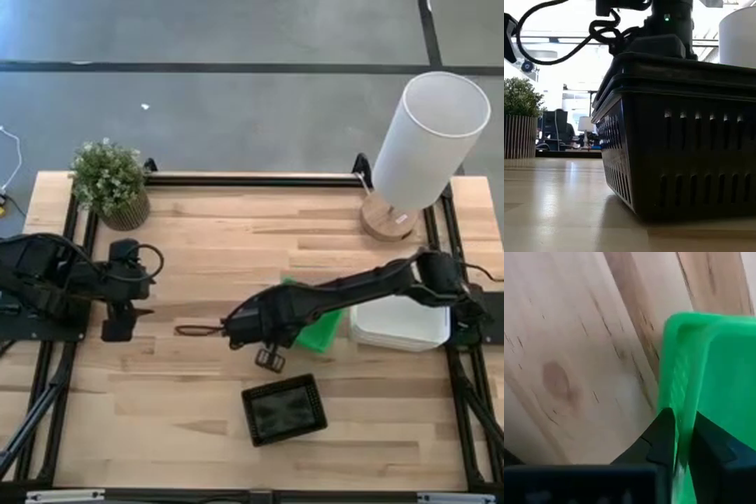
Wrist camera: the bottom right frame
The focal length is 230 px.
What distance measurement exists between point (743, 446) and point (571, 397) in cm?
13.3

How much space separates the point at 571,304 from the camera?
156mm

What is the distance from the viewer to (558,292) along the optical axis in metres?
0.154

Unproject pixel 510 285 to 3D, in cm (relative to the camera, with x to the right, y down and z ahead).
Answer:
(-7.4, -5.8, 15.2)

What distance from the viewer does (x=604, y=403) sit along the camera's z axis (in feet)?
0.576

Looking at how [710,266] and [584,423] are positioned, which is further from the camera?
[584,423]

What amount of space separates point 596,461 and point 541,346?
0.099 meters

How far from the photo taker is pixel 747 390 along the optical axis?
0.532ft

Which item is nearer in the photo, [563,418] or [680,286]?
[680,286]

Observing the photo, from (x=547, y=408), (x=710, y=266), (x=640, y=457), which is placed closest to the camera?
(x=640, y=457)

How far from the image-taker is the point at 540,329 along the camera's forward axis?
6.28 inches

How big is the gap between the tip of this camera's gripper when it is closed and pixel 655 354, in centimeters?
7.1

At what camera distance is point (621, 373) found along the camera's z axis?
17.0cm

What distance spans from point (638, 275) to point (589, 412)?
0.341 feet

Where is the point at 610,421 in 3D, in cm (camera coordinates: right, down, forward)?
(-1.5, 3.4, 18.0)

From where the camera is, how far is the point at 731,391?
0.532 ft

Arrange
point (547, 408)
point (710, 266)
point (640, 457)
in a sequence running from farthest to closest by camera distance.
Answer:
1. point (547, 408)
2. point (710, 266)
3. point (640, 457)

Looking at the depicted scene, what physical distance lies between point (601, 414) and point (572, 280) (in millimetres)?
95

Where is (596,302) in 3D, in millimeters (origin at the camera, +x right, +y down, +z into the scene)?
(-22, -51, 156)

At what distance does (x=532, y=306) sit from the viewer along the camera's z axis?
0.155m

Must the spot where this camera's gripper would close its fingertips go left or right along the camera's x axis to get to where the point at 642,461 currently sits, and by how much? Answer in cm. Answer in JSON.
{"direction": "left", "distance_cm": 2.1}

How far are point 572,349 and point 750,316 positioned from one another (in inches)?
5.25

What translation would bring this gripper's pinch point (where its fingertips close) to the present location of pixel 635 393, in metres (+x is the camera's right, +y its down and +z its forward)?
(-0.019, -0.007, 0.068)

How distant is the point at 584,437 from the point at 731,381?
0.396ft

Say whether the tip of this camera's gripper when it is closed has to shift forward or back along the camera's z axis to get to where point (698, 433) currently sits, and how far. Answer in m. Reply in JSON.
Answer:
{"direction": "back", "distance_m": 0.031}

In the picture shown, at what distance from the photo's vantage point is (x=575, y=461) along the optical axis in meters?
0.187
